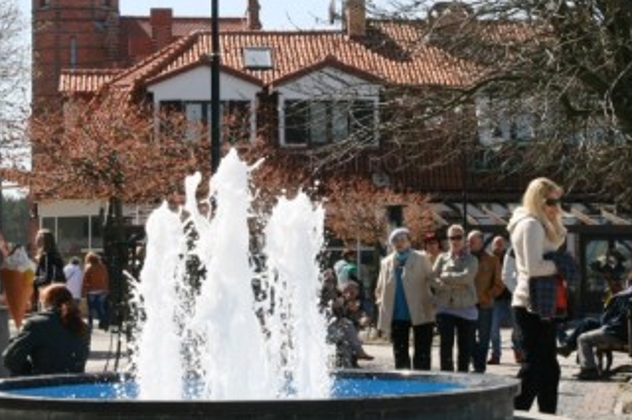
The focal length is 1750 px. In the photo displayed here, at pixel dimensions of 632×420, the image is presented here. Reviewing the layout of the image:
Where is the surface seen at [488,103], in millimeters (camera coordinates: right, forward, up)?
(2267, 22938, 1400)

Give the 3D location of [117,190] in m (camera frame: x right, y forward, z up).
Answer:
(-5.62, 49.35, 0.56)

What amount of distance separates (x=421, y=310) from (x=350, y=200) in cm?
3414

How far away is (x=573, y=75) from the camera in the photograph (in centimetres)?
2059

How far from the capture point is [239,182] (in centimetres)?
1435

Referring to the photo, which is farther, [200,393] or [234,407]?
[200,393]

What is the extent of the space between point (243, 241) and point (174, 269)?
2128 millimetres

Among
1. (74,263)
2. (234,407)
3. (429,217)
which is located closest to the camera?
(234,407)

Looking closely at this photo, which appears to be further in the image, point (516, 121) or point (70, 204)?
point (70, 204)

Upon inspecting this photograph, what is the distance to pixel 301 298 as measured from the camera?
591 inches

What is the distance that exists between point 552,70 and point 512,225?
7.38m

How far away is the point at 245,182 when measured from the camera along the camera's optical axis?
574 inches

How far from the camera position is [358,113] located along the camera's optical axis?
24.4 metres

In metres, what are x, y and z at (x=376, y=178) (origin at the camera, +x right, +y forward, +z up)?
(1.99, 57.75, 1.05)

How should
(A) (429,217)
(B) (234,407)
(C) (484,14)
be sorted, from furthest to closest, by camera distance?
(A) (429,217) > (C) (484,14) > (B) (234,407)

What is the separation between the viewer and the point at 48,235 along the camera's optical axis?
2420 centimetres

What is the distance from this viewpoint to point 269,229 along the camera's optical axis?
16.0m

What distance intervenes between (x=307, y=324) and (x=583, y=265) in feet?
94.4

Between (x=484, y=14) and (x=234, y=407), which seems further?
(x=484, y=14)

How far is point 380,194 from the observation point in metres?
54.2

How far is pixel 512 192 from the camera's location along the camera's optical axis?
59412mm

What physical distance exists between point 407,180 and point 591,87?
1545 inches

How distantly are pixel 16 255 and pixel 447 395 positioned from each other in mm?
21951
